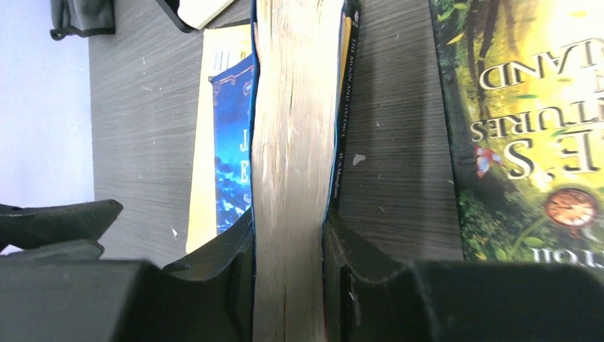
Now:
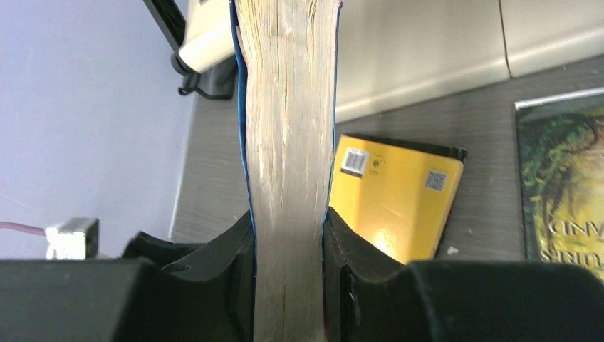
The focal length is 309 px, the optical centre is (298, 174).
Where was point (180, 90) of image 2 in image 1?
[53, 33]
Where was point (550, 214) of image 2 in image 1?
[481, 59]
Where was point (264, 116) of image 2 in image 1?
moved
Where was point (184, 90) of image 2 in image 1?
[58, 32]
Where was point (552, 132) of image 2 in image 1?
out of view
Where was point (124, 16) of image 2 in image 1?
out of view
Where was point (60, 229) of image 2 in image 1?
out of view
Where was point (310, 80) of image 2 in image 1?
moved
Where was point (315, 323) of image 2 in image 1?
moved
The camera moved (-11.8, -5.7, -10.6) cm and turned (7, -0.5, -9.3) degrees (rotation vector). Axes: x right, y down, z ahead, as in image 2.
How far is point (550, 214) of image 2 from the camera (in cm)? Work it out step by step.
In image 1: (481, 59)
Lens distortion: small
With the camera's turn undone = (481, 59) rotated by (-7, 0.5, 9.3) degrees = (492, 130)
Shift in y = 130 - 214 = -84 px
Pixels from centre = 130 - 174 = -44 px
Depth = (focal length * move down - pixels from centre * move ahead) / shift = (309 * (-5.7) - (-44) * (-10.6)) / (-84) = (-1761.3 - 466.4) / (-84) = -2227.7 / (-84) = 26.5 cm
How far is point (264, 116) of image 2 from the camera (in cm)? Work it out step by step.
In image 1: it moved, so can't triangulate
Depth: about 10.6 cm
